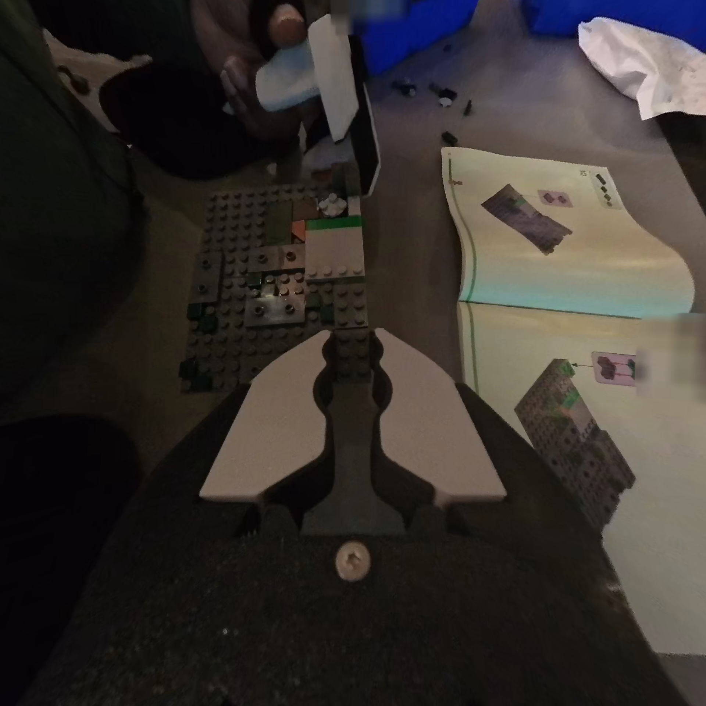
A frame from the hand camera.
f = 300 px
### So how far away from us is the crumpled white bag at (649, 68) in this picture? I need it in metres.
0.325

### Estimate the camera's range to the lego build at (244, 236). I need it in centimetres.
17.1

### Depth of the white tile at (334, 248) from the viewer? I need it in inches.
6.3

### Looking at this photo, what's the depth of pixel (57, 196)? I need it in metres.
0.172

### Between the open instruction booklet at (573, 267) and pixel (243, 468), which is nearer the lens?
pixel (243, 468)

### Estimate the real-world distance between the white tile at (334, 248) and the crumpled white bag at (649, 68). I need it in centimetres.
45.2

